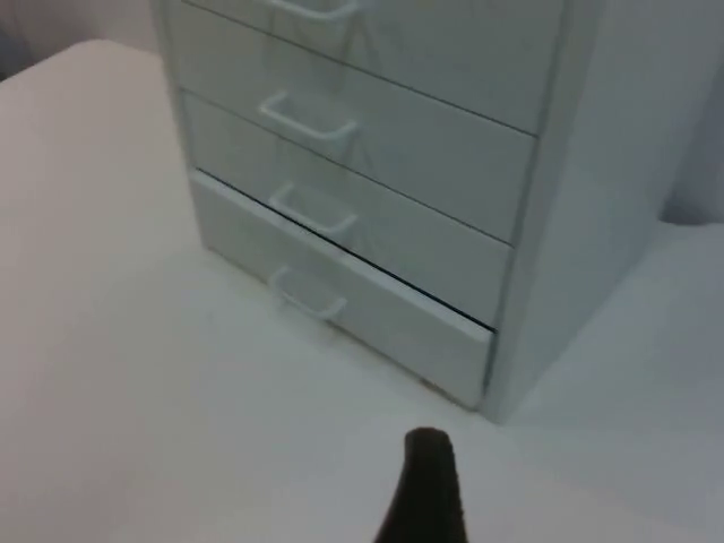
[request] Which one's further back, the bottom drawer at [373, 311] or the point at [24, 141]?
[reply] The point at [24, 141]
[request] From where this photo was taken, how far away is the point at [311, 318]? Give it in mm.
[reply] 611 millimeters
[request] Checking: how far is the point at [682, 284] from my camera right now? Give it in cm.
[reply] 63.5 centimeters
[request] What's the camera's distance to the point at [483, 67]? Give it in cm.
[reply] 35.7 centimeters
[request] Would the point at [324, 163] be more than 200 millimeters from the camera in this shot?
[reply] Yep
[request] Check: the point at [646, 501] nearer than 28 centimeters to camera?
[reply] Nope
